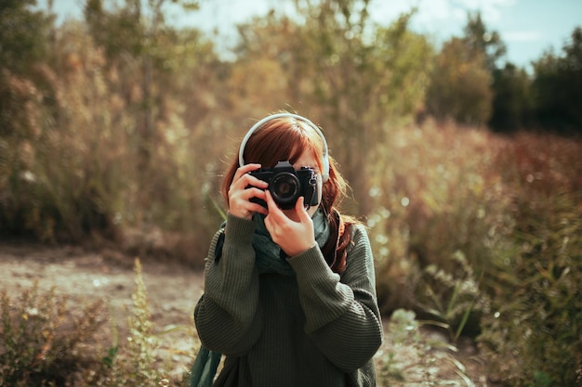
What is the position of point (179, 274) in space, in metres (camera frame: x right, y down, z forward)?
(-0.91, 0.66, 4.05)

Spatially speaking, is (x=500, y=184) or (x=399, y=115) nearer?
(x=500, y=184)

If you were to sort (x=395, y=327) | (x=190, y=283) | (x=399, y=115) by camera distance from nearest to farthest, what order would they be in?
(x=395, y=327), (x=190, y=283), (x=399, y=115)

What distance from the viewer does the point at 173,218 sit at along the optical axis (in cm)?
445

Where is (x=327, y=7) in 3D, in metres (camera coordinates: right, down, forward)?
(0.34, -1.74, 4.64)

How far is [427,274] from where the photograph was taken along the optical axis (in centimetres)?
364

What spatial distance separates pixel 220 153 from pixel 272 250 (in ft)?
11.5

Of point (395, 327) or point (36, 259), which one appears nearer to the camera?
point (395, 327)

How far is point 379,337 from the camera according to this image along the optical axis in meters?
1.33

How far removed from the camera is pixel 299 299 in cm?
136

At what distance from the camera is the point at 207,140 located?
15.9ft

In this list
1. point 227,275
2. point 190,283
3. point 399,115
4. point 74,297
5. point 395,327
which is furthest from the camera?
point 399,115

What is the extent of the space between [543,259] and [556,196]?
0.49 meters

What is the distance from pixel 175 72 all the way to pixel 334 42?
2493mm

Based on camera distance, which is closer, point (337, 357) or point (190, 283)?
point (337, 357)

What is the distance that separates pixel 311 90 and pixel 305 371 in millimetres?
4422

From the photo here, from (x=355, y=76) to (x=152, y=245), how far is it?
2.49m

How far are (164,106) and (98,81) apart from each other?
2.74m

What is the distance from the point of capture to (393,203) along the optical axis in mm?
3975

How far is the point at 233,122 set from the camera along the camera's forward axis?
19.8ft

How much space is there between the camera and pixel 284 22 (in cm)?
576

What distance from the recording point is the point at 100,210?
4.38m

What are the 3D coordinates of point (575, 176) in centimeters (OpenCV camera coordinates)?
(216, -13, 377)
